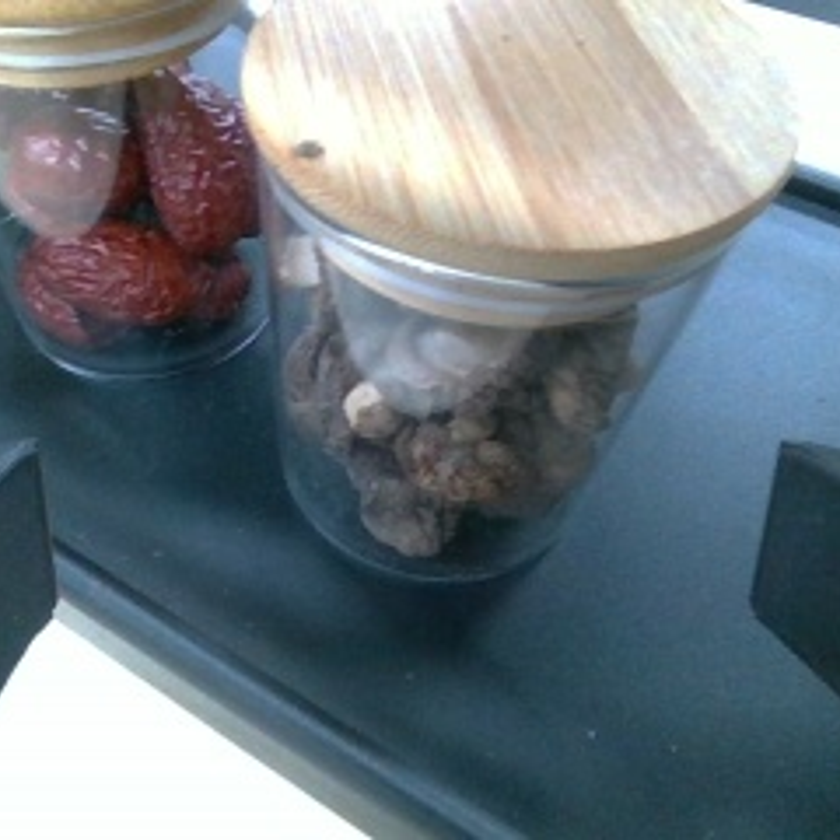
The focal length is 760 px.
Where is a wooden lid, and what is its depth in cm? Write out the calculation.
Location: (533, 138)
Endpoints: (257, 140), (792, 140)
Apparent size = 792 - 257 = 535 px
Real size: about 6.1 cm
Distance = focal length * real size / apparent size = 760 * 6.1 / 535 = 8.7 cm
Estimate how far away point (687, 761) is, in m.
0.127
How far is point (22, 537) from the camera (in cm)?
8.6
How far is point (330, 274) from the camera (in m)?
0.095
